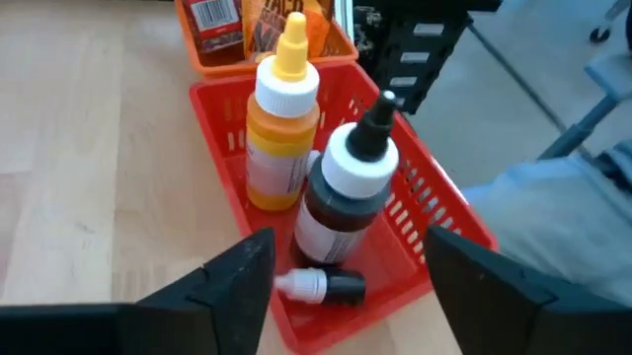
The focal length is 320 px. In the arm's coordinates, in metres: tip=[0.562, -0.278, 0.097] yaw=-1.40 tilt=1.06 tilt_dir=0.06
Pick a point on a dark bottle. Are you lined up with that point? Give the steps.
Dark bottle: at (346, 192)
Where the gripper would land, going straight down: (313, 301)
Gap right in the image: about 0.000 m
Gap up in the image: about 0.019 m
Image right, in the arm's axes = (cos(yaw), sin(yaw)) = (cos(-1.40), sin(-1.40)) = (0.170, -0.985)
Image up, in the arm's axes = (-sin(yaw), cos(yaw)) = (0.985, 0.170)
Move = gap right * image right + gap up * image up = 0.000 * (0.170, -0.985) + 0.019 * (0.985, 0.170) = (0.019, 0.003) m
Target = tip + move = (0.562, -0.278) + (0.019, 0.003) = (0.581, -0.275) m
Distance to move = sqrt(0.019^2 + 0.003^2) = 0.019 m
Lined up (within 0.02 m)? 0.019 < 0.02, so yes
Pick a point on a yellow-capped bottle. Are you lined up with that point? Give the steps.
Yellow-capped bottle: at (279, 123)
Where the gripper would land, going straight down: (313, 301)
Gap right in the image: about -0.028 m
Gap up in the image: about 0.055 m
Image right, in the arm's axes = (cos(yaw), sin(yaw)) = (cos(-1.40), sin(-1.40)) = (0.170, -0.985)
Image up, in the arm's axes = (-sin(yaw), cos(yaw)) = (0.985, 0.170)
Move = gap right * image right + gap up * image up = -0.028 * (0.170, -0.985) + 0.055 * (0.985, 0.170) = (0.049, 0.037) m
Target = tip + move = (0.562, -0.278) + (0.049, 0.037) = (0.611, -0.241) m
Distance to move = sqrt(0.049^2 + 0.037^2) = 0.061 m
Lined up (within 0.02 m)? 0.061 >= 0.02, so no
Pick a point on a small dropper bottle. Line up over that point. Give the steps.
Small dropper bottle: at (321, 286)
Where the gripper would land, going straight down: (313, 301)
Gap right in the image: about 0.003 m
Gap up in the image: about 0.007 m
Image right, in the arm's axes = (cos(yaw), sin(yaw)) = (cos(-1.40), sin(-1.40)) = (0.170, -0.985)
Image up, in the arm's axes = (-sin(yaw), cos(yaw)) = (0.985, 0.170)
Move = gap right * image right + gap up * image up = 0.003 * (0.170, -0.985) + 0.007 * (0.985, 0.170) = (0.007, -0.002) m
Target = tip + move = (0.562, -0.278) + (0.007, -0.002) = (0.569, -0.280) m
Distance to move = sqrt(0.007^2 + (-0.002)^2) = 0.007 m
Already lined up (within 0.02 m)? 0.007 < 0.02, so yes
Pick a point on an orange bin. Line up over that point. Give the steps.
Orange bin: at (259, 35)
Where the gripper would land, going straight down: (313, 301)
Gap right in the image: about -0.050 m
Gap up in the image: about 0.170 m
Image right, in the arm's axes = (cos(yaw), sin(yaw)) = (cos(-1.40), sin(-1.40)) = (0.170, -0.985)
Image up, in the arm's axes = (-sin(yaw), cos(yaw)) = (0.985, 0.170)
Move = gap right * image right + gap up * image up = -0.050 * (0.170, -0.985) + 0.170 * (0.985, 0.170) = (0.159, 0.078) m
Target = tip + move = (0.562, -0.278) + (0.159, 0.078) = (0.721, -0.200) m
Distance to move = sqrt(0.159^2 + 0.078^2) = 0.177 m
Already lined up (within 0.02 m)? 0.177 >= 0.02, so no
